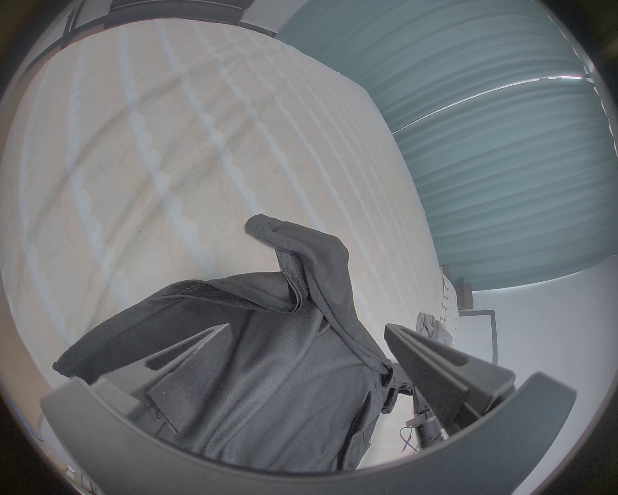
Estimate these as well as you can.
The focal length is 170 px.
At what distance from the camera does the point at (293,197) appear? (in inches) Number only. 8.7
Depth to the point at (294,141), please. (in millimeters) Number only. 241
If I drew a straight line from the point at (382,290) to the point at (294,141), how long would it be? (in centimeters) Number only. 34.3
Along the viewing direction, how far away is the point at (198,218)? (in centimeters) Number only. 13.7
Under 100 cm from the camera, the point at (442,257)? No
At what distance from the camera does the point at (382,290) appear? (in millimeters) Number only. 346
